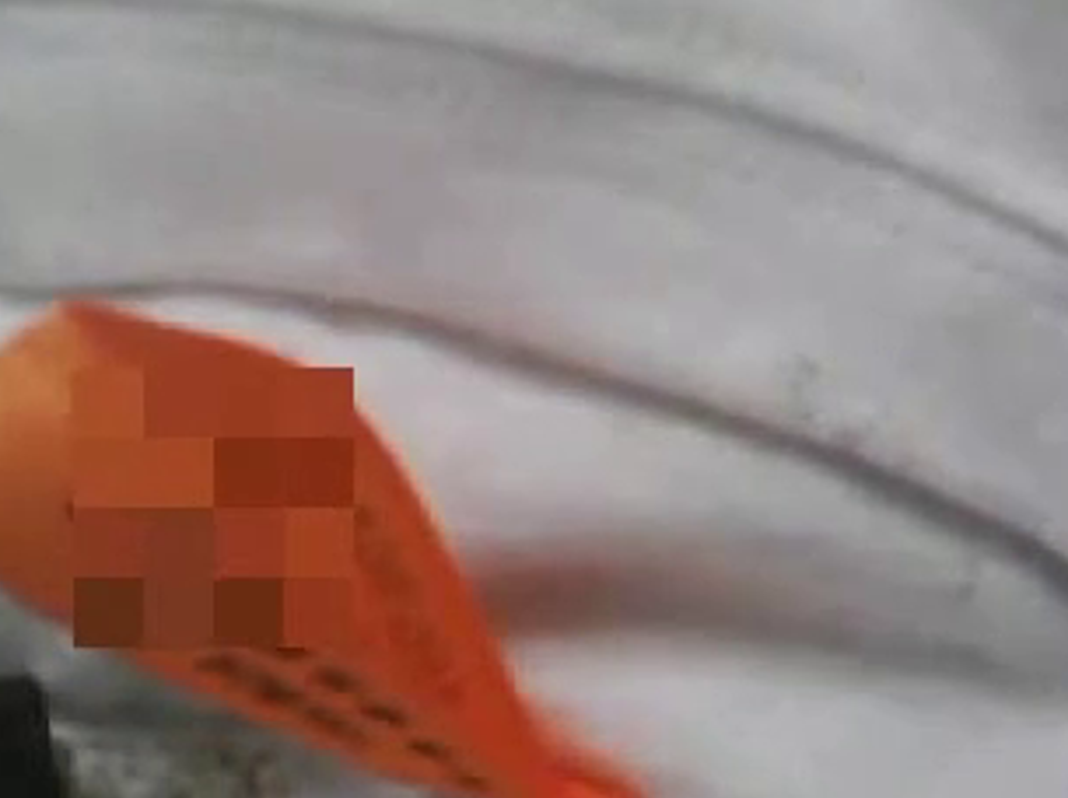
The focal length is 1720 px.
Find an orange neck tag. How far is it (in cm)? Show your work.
Location: (236, 554)
Edges: (235, 710), (362, 410)
Size in the image = √((362 − 235)² + (710 − 410)²) = 326 px
True size ≈ 2.0 cm
Distance = focal length × true size / size in the image = 1720 × 2.0 / 326 = 10.6 cm
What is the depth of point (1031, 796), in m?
0.117
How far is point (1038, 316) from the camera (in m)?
0.109
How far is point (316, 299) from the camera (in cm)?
10.9
